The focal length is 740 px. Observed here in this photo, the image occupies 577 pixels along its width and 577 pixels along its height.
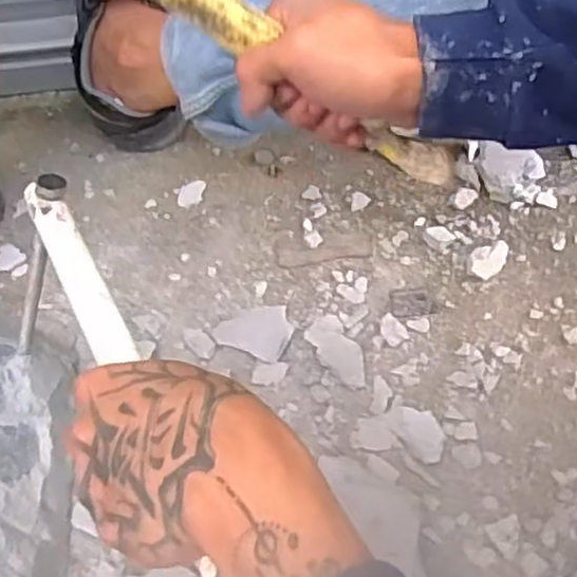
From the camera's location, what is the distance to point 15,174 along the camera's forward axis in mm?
723

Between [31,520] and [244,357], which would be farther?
[244,357]

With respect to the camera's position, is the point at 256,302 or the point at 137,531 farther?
the point at 256,302

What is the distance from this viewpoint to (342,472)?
517 mm

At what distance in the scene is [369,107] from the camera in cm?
33.9

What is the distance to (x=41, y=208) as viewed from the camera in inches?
17.28

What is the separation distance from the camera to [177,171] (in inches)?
27.78

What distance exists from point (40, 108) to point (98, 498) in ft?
1.844

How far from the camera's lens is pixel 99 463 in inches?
12.81

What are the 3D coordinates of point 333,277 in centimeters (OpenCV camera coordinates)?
(3.8, -1.0, 62.5)

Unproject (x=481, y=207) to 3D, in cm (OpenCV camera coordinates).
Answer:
(17.2, -7.2, 64.5)

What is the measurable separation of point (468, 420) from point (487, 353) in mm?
58

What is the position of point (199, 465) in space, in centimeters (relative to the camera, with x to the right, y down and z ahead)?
(-3.3, 6.5, 29.3)

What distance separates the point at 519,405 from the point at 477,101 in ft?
0.954

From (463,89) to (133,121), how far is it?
1.345 ft

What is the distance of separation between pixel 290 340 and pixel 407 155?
0.233 m

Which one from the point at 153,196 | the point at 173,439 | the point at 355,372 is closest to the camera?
the point at 173,439

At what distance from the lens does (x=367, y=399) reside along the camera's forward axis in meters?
0.562

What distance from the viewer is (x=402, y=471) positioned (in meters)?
0.526

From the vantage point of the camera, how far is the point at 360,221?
0.656 m

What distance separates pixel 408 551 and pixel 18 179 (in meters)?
0.491

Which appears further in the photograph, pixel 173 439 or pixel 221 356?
pixel 221 356

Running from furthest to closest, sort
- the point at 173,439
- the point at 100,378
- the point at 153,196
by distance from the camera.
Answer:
the point at 153,196
the point at 100,378
the point at 173,439
